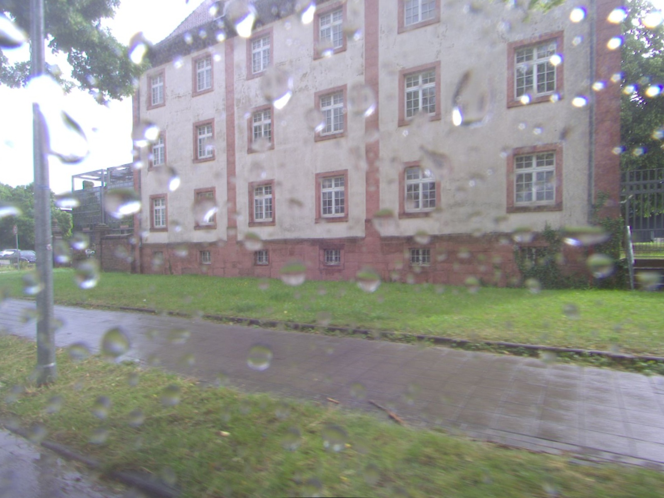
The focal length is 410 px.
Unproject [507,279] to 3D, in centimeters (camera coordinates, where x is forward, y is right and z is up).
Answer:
(1349, 575, -95)

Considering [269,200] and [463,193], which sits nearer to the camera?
[463,193]

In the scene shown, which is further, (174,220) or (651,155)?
(651,155)

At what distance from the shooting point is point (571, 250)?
41.3ft

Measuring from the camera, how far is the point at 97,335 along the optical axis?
6916 millimetres

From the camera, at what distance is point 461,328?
6201mm

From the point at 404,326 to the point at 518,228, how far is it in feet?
28.9

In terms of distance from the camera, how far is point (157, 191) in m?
22.7

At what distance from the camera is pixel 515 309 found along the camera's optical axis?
771cm

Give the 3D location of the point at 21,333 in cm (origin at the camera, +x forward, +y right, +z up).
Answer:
(690, -536, -141)

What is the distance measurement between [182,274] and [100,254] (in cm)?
965

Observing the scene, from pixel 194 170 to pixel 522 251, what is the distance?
16032 millimetres

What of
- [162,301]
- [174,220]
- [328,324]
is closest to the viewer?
[328,324]

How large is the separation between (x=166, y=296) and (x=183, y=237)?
38.2ft

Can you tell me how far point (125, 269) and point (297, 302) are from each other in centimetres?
1879

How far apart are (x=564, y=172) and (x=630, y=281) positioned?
3576mm

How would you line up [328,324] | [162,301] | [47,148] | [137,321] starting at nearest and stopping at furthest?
[47,148], [328,324], [137,321], [162,301]

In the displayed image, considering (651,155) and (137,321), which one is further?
(651,155)

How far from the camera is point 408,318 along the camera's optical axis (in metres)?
7.08

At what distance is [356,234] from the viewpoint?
16.4m

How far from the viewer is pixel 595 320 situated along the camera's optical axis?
258 inches

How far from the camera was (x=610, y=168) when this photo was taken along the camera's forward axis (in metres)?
12.1

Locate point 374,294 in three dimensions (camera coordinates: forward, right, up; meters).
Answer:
(10.54, 1.11, -1.12)
